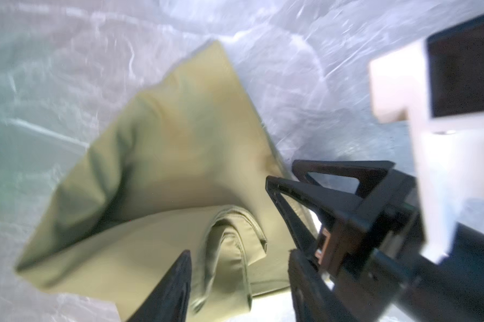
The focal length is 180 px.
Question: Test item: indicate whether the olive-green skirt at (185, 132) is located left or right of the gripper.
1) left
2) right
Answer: 1) left

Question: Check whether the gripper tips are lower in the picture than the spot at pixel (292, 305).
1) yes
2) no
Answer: 2) no

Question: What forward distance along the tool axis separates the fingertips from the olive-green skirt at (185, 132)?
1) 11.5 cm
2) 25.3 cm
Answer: 1) 11.5 cm

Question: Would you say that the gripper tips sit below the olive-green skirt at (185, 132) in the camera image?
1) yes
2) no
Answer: 1) yes

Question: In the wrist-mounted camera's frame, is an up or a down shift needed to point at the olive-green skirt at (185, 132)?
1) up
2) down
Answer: 1) up

